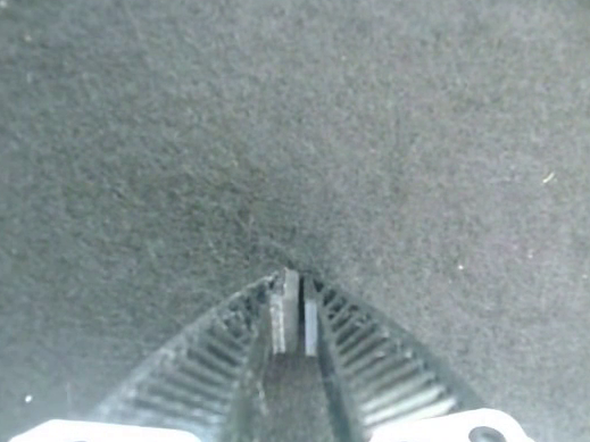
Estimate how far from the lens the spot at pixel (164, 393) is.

About 4.1 in.

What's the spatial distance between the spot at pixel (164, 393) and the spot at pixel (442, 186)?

About 2.9 in.

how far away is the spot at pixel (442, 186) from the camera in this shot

About 4.7 in.

